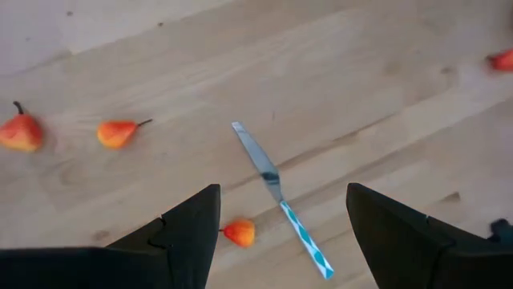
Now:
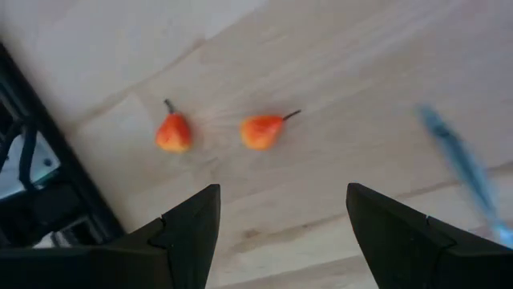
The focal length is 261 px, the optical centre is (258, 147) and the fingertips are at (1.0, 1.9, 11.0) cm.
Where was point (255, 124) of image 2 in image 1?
[111, 125]
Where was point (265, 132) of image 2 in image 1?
[120, 132]
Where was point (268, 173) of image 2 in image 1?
[122, 173]
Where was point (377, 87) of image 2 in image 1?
[206, 108]
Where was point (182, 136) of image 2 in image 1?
[31, 135]
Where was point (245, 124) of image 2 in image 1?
[102, 126]
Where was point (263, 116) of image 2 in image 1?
[119, 120]
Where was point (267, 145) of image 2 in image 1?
[121, 144]
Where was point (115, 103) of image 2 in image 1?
out of view
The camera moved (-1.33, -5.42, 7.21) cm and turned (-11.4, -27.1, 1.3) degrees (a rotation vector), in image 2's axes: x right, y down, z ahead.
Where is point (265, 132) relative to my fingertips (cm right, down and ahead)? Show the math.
Same point in image 1: (120, 132)
Lens distortion: small
With the camera's turn undone = (120, 132) rotated by (11.4, 27.1, -1.3) degrees = (252, 84)
Parallax in y = 84 - 132 = -48 px
Pixels from centre = 84 - 147 = -63 px
Depth = (focal length * move down - pixels from centre * move ahead) / parallax = (261 * (-5.42) - (-63) * 7.21) / (-48) = (-1414.62 - (-454.23)) / (-48) = -960.39 / (-48) = 20.0 cm
Right of the camera = (x - centre x) * depth / focal length = (265 - 258) * 20.0 / 261 = 0.5 cm
Down from the camera = (y - centre y) * depth / focal length = (132 - 147) * 20.0 / 261 = -1.1 cm
From the fingertips = (right, down, depth) - fingertips = (0.5, -1.1, 20.0) - (1.0, 1.9, 11.0) = (-0.5, -3.0, 9.0) cm
Would the fingertips close on that exact spot? no
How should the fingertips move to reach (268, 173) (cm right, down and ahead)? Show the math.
Same point in image 1: (122, 173)
Lens distortion: small
With the camera's turn undone = (122, 173) rotated by (11.4, 27.1, -1.3) degrees = (256, 121)
Parallax in y = 121 - 173 = -52 px
Pixels from centre = 121 - 147 = -26 px
Depth = (focal length * move down - pixels from centre * move ahead) / parallax = (261 * (-5.42) - (-26) * 7.21) / (-52) = (-1414.62 - (-187.46)) / (-52) = -1227.16 / (-52) = 23.6 cm
Right of the camera = (x - centre x) * depth / focal length = (268 - 258) * 23.6 / 261 = 0.9 cm
Down from the camera = (y - centre y) * depth / focal length = (173 - 147) * 23.6 / 261 = 2.4 cm
From the fingertips = (right, down, depth) - fingertips = (0.9, 2.4, 23.6) - (1.0, 1.9, 11.0) = (-0.1, 0.5, 12.6) cm
Would the fingertips close on that exact spot? no
